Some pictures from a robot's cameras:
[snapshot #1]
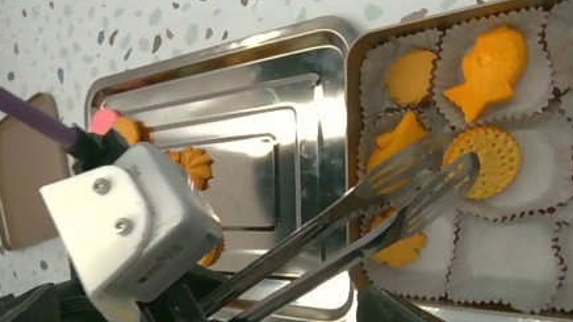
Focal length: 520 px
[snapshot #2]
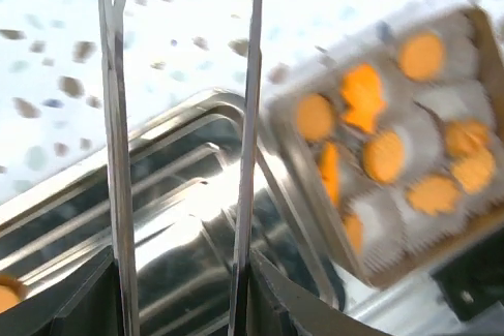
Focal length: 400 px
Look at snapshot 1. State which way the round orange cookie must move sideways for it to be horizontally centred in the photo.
Left.

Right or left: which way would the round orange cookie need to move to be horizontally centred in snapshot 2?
Left.

